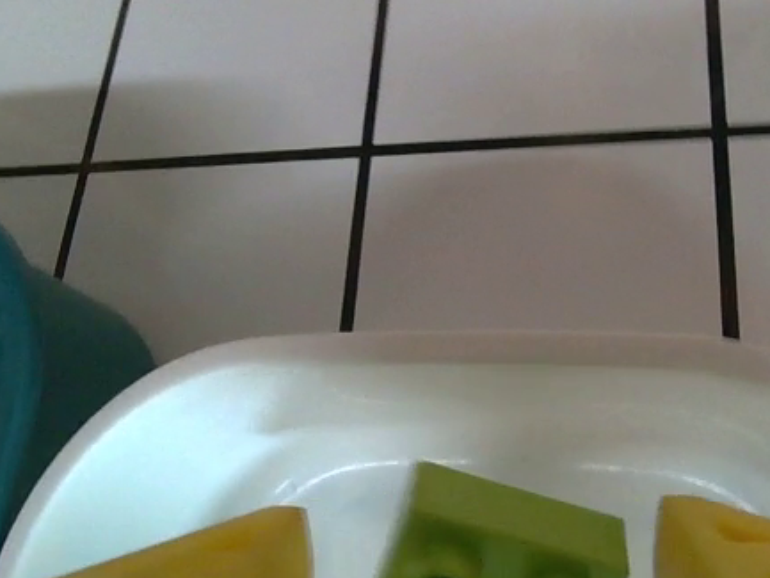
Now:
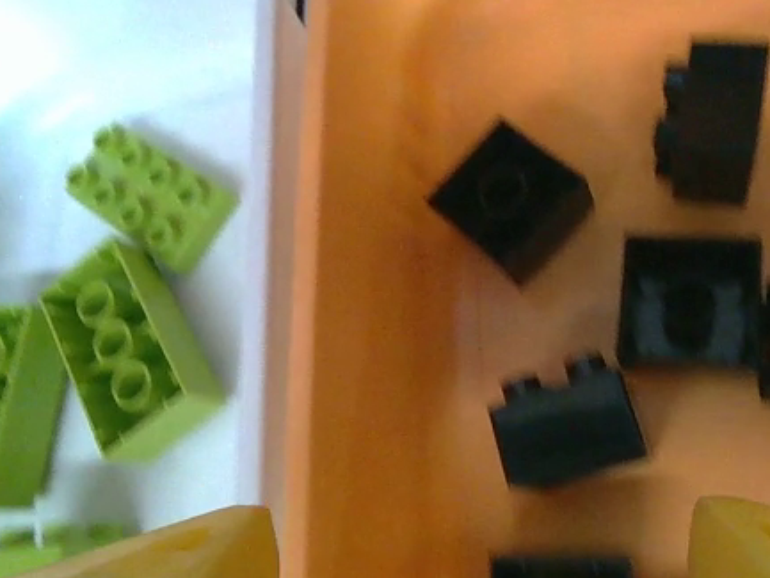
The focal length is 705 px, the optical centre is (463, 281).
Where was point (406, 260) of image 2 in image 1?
out of view
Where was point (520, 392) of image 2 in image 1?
out of view
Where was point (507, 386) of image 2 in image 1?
out of view
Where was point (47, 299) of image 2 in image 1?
out of view
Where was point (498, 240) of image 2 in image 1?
out of view
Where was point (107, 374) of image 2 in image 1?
out of view
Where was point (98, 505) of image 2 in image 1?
out of view
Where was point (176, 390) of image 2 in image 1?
out of view
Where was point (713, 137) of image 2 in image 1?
out of view
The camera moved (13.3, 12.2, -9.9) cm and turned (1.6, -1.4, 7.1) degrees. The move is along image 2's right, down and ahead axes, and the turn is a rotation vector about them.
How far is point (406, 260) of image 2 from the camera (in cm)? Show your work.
Match in image 1: out of view, so can't triangulate
Depth by eye ≈ 19.6 cm
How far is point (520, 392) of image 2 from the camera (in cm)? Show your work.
Match in image 1: out of view, so can't triangulate
Depth by eye ≈ 16.3 cm
